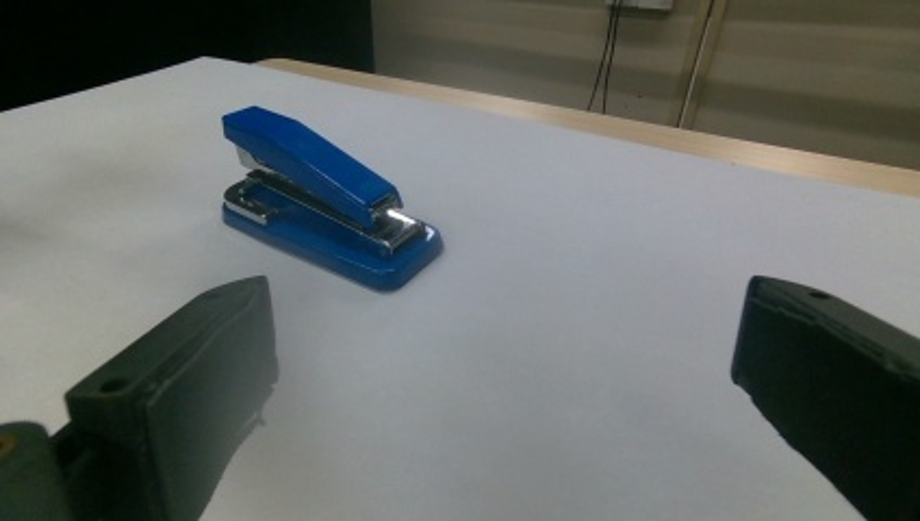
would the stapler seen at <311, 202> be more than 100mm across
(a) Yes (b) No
b
